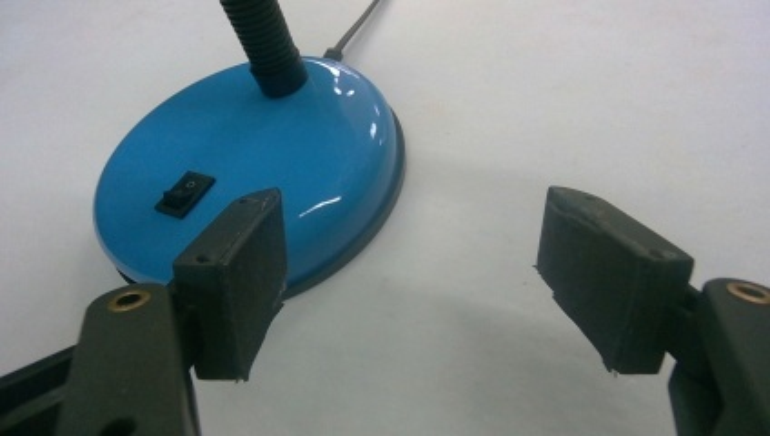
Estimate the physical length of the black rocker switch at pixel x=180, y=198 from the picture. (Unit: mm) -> 21 mm end to end.
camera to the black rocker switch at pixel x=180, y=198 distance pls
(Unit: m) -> I'd say 0.152 m.
